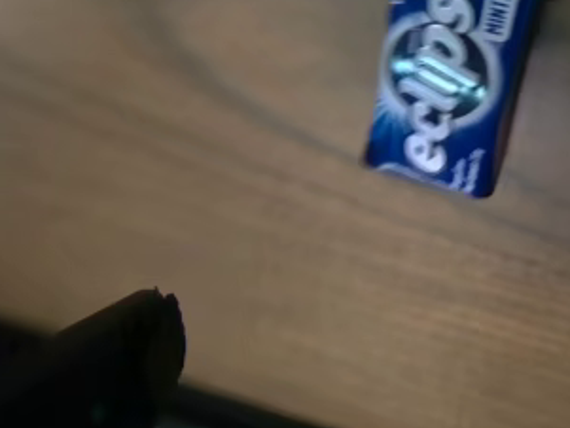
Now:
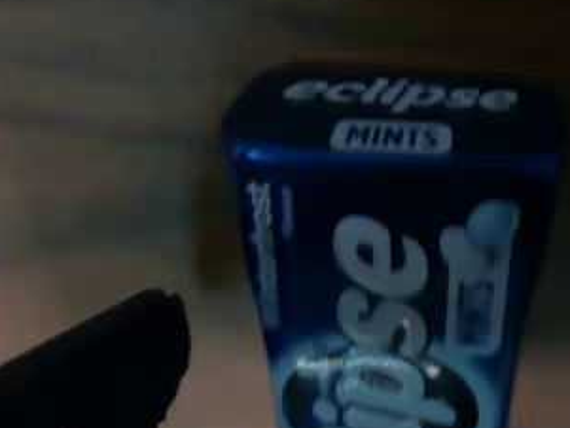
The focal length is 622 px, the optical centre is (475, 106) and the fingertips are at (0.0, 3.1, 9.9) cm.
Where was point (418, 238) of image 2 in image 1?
out of view
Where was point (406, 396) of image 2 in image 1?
[453, 62]
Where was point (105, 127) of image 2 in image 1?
out of view
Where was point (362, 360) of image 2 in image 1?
[435, 32]
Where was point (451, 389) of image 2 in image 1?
[478, 62]
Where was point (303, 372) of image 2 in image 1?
[403, 33]
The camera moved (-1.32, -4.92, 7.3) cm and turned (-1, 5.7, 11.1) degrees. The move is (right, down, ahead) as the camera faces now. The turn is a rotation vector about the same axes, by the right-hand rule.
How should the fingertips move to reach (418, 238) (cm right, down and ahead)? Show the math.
Same point in image 1: out of view, so can't triangulate
Depth by eye: about 7.2 cm
Right of the camera = (x - centre x) * depth / focal length = (418 - 475) * 7.2 / 622 = -0.7 cm
Down from the camera = (y - centre y) * depth / focal length = (238 - 106) * 7.2 / 622 = 1.5 cm
From the fingertips = (right, down, depth) - fingertips = (-0.7, 1.5, 7.2) - (0.0, 3.1, 9.9) = (-0.7, -1.6, -2.7) cm
Would the fingertips close on that exact spot? no
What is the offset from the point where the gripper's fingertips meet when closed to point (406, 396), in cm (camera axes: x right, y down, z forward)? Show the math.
Same point in image 1: (453, 62)
Lens distortion: small
With the camera's turn undone = (453, 62) rotated by (1, -5.7, -11.1) degrees = (382, 62)
Shift in y = 62 - 396 = -334 px
Pixels from centre = 62 - 106 = -44 px
Depth = (focal length * move down - pixels from centre * move ahead) / shift = (622 * (-4.92) - (-44) * 7.3) / (-334) = (-3060.24 - (-321.2)) / (-334) = -2739.04 / (-334) = 8.2 cm
Right of the camera = (x - centre x) * depth / focal length = (406 - 475) * 8.2 / 622 = -0.9 cm
Down from the camera = (y - centre y) * depth / focal length = (396 - 106) * 8.2 / 622 = 3.8 cm
From the fingertips = (right, down, depth) - fingertips = (-0.9, 3.8, 8.2) - (0.0, 3.1, 9.9) = (-0.9, 0.7, -1.7) cm
Would the fingertips close on that exact spot? yes
